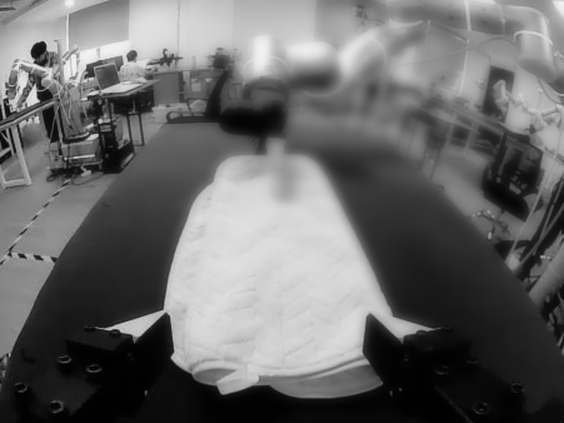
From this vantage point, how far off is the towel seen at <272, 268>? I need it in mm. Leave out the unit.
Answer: 262
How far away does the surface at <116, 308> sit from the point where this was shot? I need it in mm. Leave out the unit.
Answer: 216
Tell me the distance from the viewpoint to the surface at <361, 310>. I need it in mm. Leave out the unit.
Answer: 222
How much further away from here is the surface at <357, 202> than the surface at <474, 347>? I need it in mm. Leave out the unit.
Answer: 226
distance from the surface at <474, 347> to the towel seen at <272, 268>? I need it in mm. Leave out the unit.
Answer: 252
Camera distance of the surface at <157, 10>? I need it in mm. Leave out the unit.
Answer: 2810
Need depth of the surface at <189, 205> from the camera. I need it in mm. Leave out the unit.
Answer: 380
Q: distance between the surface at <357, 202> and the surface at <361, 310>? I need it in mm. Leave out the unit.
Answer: 244
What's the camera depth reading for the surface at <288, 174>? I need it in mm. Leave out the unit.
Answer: 400
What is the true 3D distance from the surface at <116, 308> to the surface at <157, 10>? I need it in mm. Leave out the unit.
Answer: 4408
